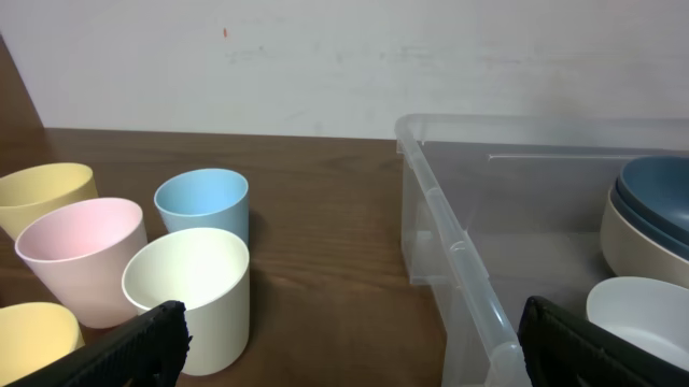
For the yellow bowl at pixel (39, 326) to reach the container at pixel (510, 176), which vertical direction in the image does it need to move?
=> Up
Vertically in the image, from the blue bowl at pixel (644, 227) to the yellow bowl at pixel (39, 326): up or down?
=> Down
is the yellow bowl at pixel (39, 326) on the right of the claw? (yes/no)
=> No
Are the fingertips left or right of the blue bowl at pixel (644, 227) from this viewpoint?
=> Left
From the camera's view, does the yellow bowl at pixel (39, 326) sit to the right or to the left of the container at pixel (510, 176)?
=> Left
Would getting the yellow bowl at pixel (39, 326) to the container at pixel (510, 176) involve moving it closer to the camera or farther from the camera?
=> Farther
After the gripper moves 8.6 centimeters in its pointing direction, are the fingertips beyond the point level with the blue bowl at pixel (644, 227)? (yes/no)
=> No
